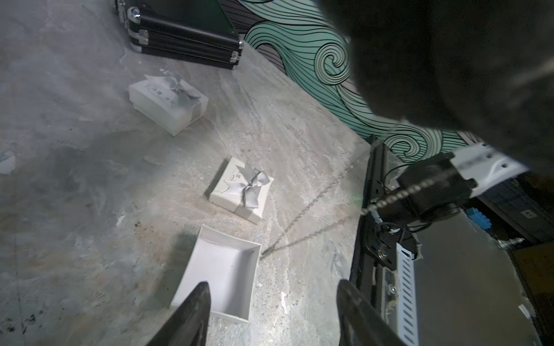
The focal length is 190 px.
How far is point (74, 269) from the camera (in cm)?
17.2
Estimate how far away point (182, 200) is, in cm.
24.7
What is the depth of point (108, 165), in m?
0.23
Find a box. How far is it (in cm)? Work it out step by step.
Location: (224, 257)
Edge pixels: (187, 266), (253, 281)
Span in pixels = sqrt((253 - 187)^2 + (281 - 266)^2) = 68 px
True span ≈ 7.5 cm
Depth = focal length * true span / span in pixels = 190 * 7.5 / 68 = 21.0 cm
